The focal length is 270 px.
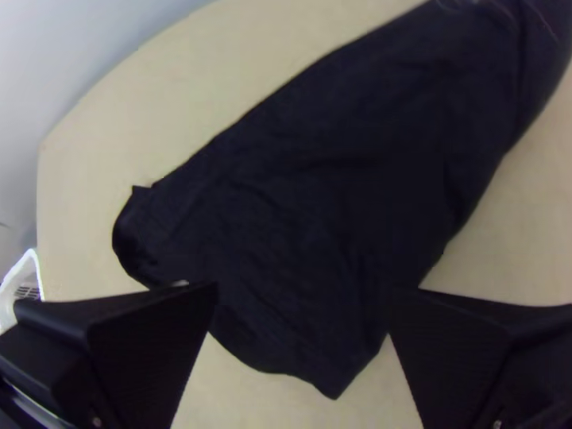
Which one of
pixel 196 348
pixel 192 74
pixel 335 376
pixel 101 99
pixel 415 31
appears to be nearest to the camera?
pixel 196 348

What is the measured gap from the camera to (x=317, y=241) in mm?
213

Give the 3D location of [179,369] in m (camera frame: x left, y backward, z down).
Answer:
(0.035, -0.075, 0.050)

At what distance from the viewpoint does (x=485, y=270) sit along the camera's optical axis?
0.18 meters

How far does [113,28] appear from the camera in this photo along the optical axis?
0.996 feet

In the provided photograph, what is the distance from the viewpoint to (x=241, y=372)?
0.21 meters

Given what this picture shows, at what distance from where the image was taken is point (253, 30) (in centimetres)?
28.4

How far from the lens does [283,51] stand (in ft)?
0.87

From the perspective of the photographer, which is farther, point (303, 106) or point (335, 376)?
point (303, 106)

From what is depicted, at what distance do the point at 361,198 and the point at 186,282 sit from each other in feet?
0.56

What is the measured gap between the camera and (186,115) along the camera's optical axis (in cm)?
27.7

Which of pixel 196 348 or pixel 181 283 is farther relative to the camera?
pixel 181 283

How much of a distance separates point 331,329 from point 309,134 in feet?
0.53

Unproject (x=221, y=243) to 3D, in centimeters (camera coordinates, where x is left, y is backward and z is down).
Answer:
(5.6, -23.2, 2.5)

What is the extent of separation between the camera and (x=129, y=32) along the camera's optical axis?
1.082 feet

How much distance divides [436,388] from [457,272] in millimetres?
153

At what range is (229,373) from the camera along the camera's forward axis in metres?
0.21

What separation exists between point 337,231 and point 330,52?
187mm

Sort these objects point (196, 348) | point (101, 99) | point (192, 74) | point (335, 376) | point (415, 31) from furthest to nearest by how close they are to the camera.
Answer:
point (101, 99) → point (192, 74) → point (415, 31) → point (335, 376) → point (196, 348)

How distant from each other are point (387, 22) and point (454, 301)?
1.028 feet

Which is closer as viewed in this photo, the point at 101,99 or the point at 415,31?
the point at 415,31

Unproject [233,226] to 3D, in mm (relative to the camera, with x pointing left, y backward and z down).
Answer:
(45, -232, 10)

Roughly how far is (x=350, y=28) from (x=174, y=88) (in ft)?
0.72
